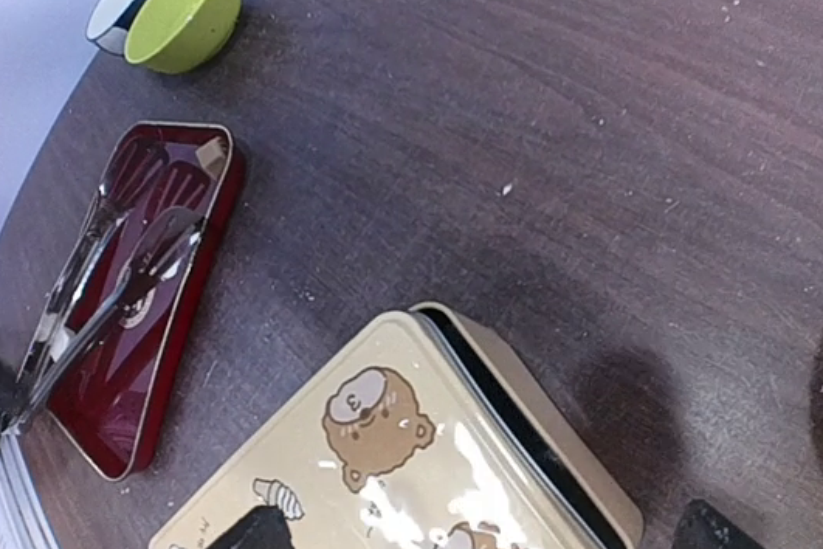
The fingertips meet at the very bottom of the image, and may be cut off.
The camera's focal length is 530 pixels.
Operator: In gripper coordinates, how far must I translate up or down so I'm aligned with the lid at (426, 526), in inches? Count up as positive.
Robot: -1.8
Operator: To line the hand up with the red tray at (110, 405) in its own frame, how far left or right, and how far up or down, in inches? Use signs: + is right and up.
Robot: (-9.9, -5.0)
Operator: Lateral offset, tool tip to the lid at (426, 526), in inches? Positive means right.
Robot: -0.6
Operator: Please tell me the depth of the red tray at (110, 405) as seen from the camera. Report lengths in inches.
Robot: 11.7
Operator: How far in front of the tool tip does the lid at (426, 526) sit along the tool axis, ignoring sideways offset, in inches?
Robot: 1.5
